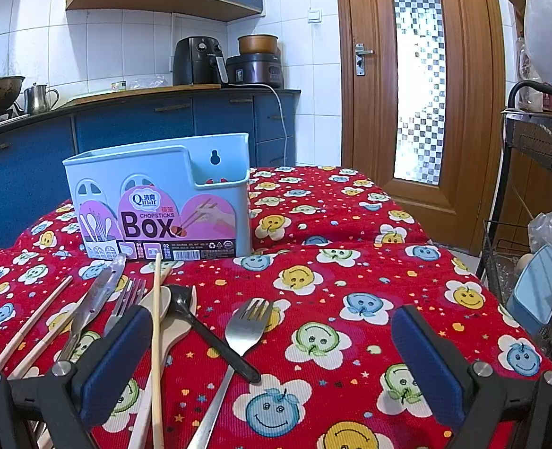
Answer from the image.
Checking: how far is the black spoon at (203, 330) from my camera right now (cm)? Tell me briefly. The black spoon at (203, 330) sits about 17.1 cm away.
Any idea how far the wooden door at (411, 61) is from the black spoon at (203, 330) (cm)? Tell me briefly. Best guess: 150.8 cm.
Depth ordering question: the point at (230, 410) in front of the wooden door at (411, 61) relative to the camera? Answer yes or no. Yes.
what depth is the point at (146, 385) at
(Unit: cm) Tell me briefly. 12.9 cm, roughly.
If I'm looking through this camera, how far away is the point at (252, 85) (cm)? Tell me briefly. I'd estimate 128.8 cm.
